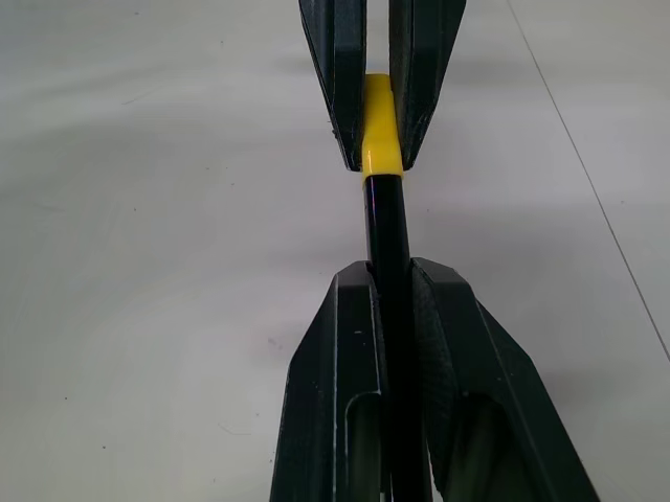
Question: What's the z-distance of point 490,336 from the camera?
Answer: 0.064 m

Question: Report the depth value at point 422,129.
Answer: 0.099 m

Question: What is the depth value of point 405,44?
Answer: 0.091 m

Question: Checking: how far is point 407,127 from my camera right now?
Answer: 0.098 m

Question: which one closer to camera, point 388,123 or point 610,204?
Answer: Point 388,123

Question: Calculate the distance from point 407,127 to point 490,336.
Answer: 0.055 m

